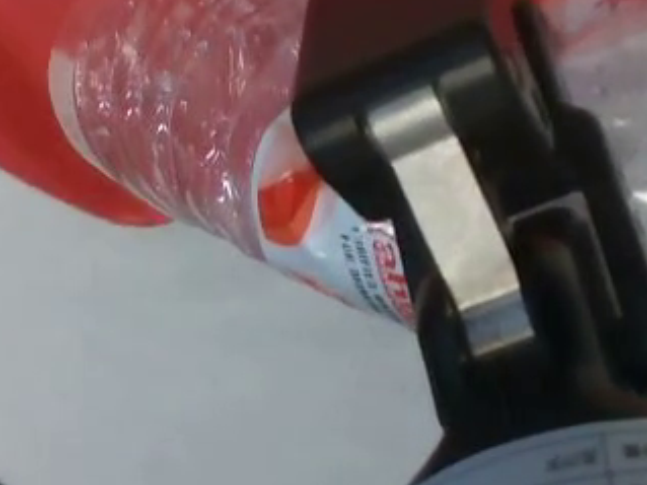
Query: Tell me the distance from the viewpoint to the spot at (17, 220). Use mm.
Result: Around 569 millimetres.
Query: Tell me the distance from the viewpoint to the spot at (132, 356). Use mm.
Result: Around 623 millimetres.
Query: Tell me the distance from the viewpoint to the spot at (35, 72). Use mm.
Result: Around 499 millimetres.
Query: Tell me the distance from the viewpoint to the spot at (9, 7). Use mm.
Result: Around 481 millimetres.
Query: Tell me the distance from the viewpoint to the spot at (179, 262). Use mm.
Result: Around 567 millimetres.
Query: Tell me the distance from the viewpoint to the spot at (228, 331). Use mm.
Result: Around 595 millimetres.
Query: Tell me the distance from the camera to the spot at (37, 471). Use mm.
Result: I'd estimate 717 millimetres.
